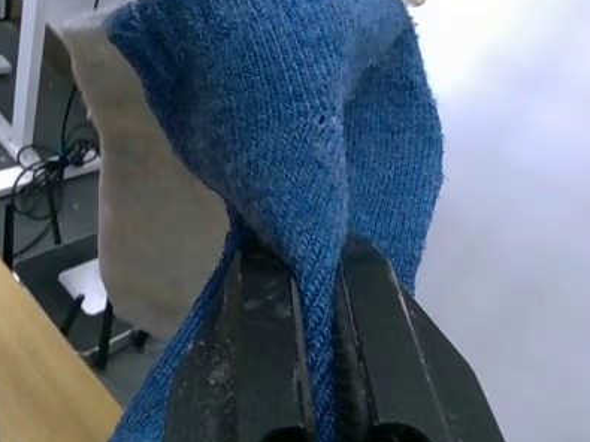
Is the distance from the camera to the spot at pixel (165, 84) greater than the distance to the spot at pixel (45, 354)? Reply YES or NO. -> NO
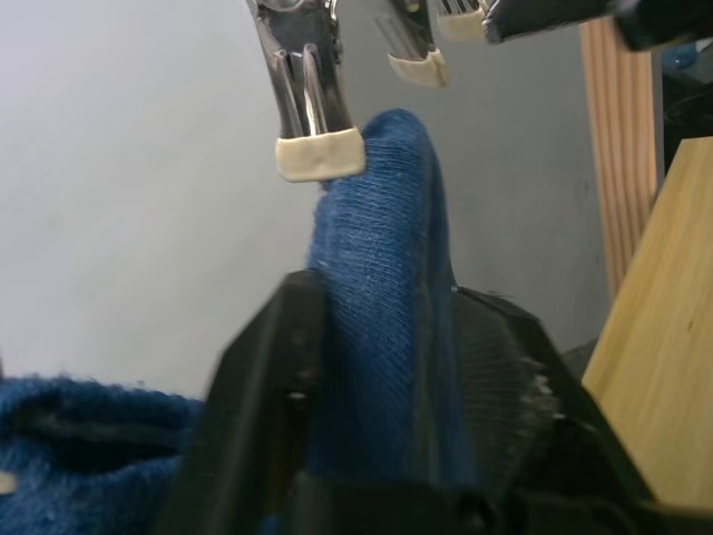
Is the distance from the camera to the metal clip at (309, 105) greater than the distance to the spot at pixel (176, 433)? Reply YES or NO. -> YES
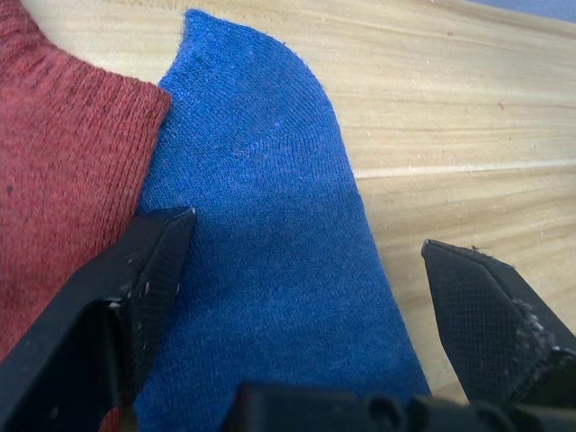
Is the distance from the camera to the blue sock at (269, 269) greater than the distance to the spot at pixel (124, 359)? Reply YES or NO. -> YES
